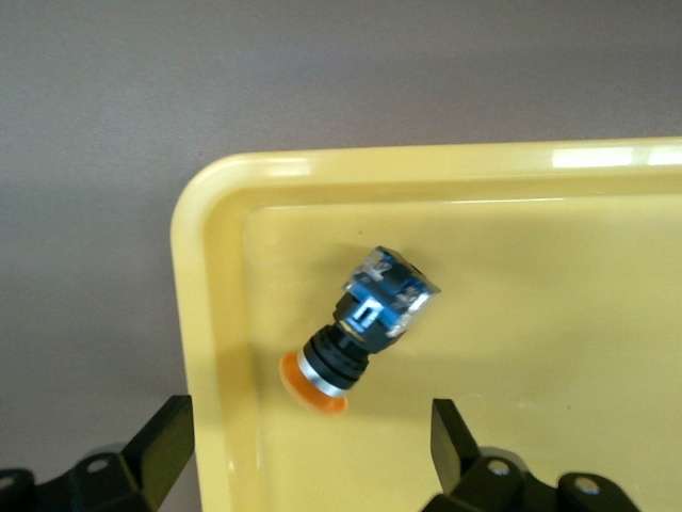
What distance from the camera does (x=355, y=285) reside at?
0.177 metres

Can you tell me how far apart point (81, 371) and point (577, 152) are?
0.887 ft

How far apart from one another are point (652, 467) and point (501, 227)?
0.528 ft

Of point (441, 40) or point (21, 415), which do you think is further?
point (21, 415)

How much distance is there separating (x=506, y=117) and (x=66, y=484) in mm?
214

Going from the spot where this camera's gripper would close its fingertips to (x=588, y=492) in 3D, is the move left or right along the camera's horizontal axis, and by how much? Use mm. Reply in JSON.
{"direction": "right", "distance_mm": 67}

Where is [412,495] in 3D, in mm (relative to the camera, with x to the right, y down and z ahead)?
(39, 135, 233)

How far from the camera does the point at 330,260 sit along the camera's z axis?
21.1 cm

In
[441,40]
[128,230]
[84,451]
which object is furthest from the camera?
[84,451]

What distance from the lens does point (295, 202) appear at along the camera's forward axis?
0.203m

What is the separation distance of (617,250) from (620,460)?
0.118 m

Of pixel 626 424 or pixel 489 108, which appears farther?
pixel 626 424

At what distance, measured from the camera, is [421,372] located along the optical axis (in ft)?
0.722

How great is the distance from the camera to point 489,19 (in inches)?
7.46

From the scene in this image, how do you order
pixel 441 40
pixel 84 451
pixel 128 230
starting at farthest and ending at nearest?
pixel 84 451 > pixel 128 230 > pixel 441 40

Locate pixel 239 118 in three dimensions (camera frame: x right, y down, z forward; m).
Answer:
(-0.051, -0.068, 0.201)

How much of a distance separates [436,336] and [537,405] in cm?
6.8

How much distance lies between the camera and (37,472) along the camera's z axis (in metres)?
0.238

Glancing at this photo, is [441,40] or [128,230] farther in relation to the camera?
[128,230]

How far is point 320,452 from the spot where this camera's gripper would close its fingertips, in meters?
0.083

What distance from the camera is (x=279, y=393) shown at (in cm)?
22.5

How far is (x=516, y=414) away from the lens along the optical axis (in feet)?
0.729

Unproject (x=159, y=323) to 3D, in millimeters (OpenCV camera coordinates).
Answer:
(-99, 36, 221)

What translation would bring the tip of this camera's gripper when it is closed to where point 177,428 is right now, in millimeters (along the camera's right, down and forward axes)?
(-44, -3, -29)

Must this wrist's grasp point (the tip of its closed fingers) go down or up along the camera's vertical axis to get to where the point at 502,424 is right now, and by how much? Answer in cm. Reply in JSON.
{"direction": "down", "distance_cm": 3.1}

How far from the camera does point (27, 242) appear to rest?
215 mm

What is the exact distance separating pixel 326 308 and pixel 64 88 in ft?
0.557
